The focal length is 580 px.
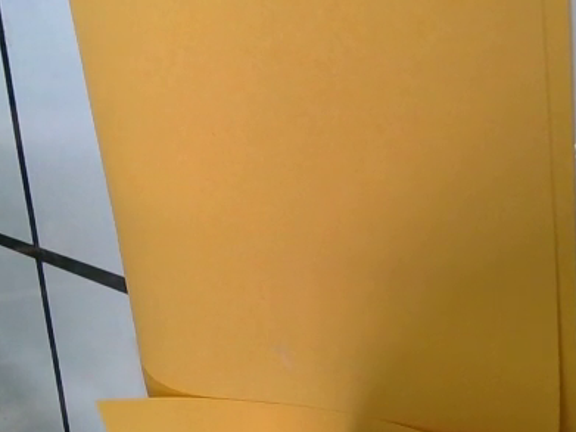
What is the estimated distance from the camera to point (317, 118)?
8.4 cm

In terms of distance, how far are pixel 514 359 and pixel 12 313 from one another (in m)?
0.167

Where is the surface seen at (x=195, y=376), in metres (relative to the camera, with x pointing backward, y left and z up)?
(-0.118, 0.019, -0.033)

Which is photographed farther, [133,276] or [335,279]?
[133,276]

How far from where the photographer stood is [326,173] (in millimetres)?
85

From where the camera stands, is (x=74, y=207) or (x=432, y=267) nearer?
(x=432, y=267)

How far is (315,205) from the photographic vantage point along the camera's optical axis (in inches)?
3.44

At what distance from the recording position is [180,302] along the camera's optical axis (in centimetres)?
11.7

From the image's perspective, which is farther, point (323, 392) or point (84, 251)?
point (84, 251)

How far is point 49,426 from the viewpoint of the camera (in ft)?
0.612

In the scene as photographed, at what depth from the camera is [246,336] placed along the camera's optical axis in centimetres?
10.4

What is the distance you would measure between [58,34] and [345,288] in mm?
90

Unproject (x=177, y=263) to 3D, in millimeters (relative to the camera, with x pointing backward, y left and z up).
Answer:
(-115, 21, -9)

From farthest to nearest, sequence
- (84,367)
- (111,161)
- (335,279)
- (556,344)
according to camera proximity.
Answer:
(84,367) > (111,161) > (335,279) > (556,344)

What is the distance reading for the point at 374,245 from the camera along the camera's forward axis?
81 mm

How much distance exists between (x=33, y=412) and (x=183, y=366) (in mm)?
103

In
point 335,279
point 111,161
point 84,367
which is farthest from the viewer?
point 84,367

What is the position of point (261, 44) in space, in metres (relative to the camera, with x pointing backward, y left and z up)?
(-0.090, 0.004, 0.025)

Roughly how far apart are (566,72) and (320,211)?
0.039 meters

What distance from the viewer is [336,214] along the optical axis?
0.085 m

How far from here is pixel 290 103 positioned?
0.088 meters

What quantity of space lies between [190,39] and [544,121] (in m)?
0.061

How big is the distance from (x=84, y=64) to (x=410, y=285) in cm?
8.6
